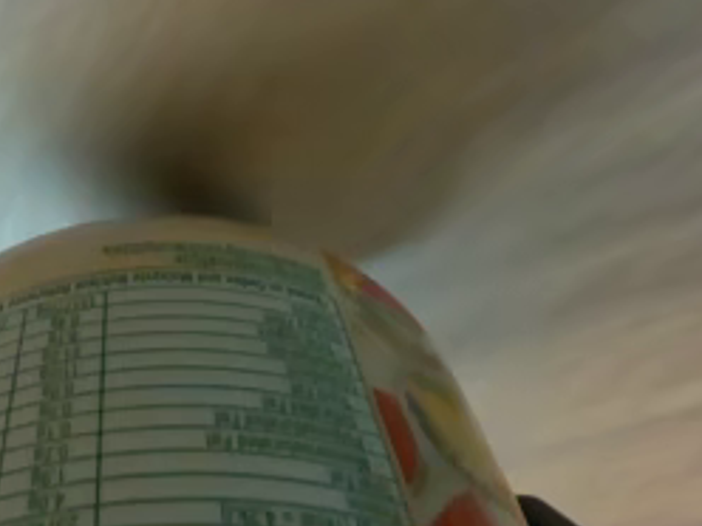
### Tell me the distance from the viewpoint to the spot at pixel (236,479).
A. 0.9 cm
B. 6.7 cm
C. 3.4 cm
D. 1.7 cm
B

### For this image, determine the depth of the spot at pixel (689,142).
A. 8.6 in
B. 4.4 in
B

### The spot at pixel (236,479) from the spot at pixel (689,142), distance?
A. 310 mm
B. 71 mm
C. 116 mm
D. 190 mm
B

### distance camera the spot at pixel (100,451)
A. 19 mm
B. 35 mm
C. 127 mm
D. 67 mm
D

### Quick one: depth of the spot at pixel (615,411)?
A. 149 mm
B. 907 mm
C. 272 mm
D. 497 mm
A

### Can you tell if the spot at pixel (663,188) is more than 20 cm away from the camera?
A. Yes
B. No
B

